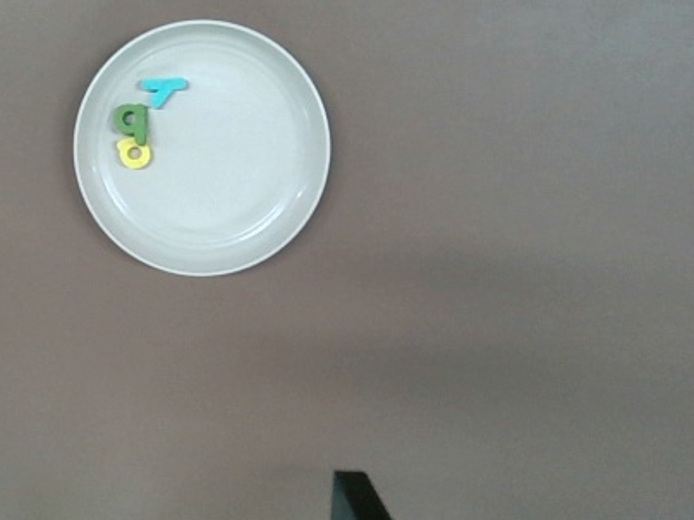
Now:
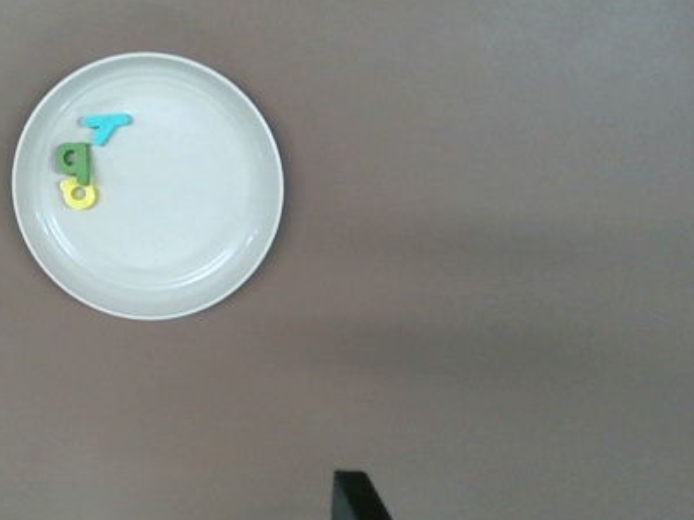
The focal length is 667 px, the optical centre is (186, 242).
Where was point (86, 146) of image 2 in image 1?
[145, 108]
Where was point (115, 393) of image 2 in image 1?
[156, 349]
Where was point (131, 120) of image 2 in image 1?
[188, 86]
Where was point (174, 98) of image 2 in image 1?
[230, 65]
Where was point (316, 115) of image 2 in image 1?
[362, 88]
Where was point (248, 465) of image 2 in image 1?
[279, 423]
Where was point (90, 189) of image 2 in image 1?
[145, 149]
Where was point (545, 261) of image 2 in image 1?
[570, 235]
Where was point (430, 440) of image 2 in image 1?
[453, 404]
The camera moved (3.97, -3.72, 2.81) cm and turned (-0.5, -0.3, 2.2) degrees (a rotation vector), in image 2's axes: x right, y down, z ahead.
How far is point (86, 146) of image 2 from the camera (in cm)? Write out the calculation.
Same point in image 1: (145, 108)
Lens distortion: small
Without the rotation = (145, 108) rotated by (0.5, 0.3, -2.2) degrees = (143, 104)
Shift in x = 143 - 86 = 57 px
Pixels from centre = 143 - 186 = -43 px
Depth = (focal length * move right - pixels from centre * move ahead) / shift = (667 * 3.97 - (-43) * 2.81) / 57 = (2647.99 - (-120.83)) / 57 = 2768.82 / 57 = 48.6 cm
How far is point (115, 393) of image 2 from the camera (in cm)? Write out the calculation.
Same point in image 1: (156, 349)
Lens distortion: small
Without the rotation = (156, 349) rotated by (0.5, 0.3, -2.2) degrees = (164, 344)
Shift in x = 164 - 115 = 49 px
Pixels from centre = 164 - 186 = -22 px
Depth = (focal length * move right - pixels from centre * move ahead) / shift = (667 * 3.97 - (-22) * 2.81) / 49 = (2647.99 - (-61.82)) / 49 = 2709.81 / 49 = 55.3 cm
